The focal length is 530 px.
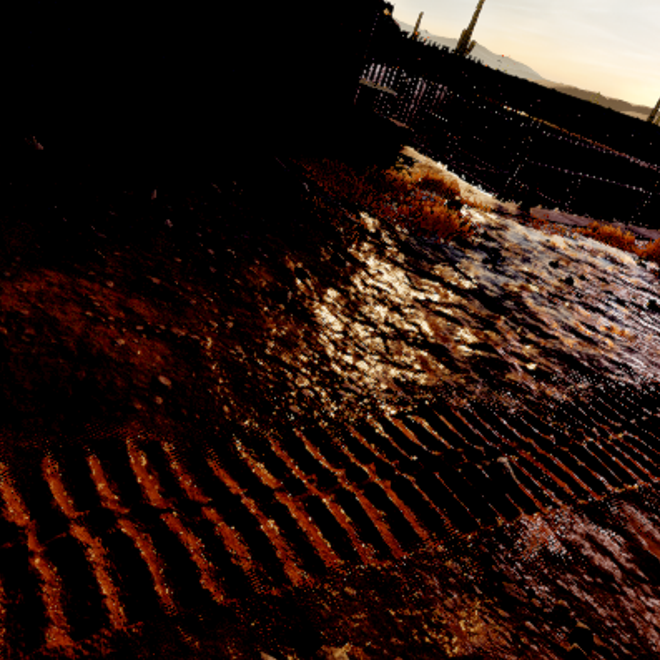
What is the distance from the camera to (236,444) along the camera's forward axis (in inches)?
95.0

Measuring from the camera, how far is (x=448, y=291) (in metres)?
4.93

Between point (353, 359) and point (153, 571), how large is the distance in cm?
177

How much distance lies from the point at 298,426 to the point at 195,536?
782 millimetres

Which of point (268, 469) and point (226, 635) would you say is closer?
point (226, 635)

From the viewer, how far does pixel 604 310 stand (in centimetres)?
583

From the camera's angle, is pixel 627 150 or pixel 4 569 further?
pixel 627 150

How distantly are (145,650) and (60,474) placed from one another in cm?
69

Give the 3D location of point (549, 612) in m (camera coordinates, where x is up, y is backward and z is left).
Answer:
(-1.11, -2.29, -0.88)

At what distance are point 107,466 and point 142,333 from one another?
2.78 ft

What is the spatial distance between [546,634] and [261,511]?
1.18 meters

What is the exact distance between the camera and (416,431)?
2.90 m

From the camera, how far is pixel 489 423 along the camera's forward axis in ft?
10.5

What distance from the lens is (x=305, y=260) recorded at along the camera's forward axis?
4433 mm

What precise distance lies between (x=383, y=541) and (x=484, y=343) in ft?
7.96

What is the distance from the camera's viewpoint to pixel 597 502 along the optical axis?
292 centimetres

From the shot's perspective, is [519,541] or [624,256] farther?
[624,256]

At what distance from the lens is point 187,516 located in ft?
6.79

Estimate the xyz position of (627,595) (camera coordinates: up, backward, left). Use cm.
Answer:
(-115, -250, -131)

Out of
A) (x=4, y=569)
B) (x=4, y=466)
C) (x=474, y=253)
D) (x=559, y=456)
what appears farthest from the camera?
(x=474, y=253)

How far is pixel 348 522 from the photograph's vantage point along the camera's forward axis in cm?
228

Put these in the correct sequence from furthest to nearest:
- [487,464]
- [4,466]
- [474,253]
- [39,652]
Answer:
[474,253] > [487,464] > [4,466] > [39,652]

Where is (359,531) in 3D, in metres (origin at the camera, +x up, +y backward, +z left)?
(-0.79, -2.26, -0.12)
